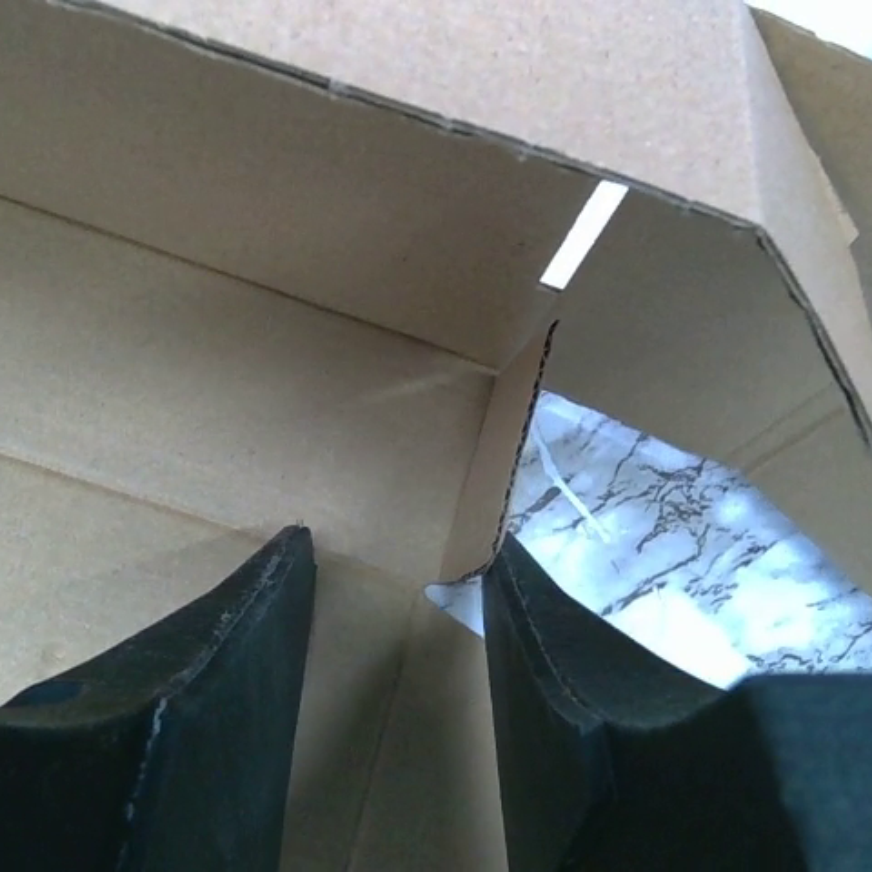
Distance the end effector must still advance to come level with the box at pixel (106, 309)?
[A] 13.9 cm
[B] 4.2 cm
[C] 7.7 cm
[D] 2.3 cm
Answer: B
Where does the box sit laterally compared with the fingertips?
[A] 5.9 cm to the right
[B] 5.9 cm to the left
Answer: B
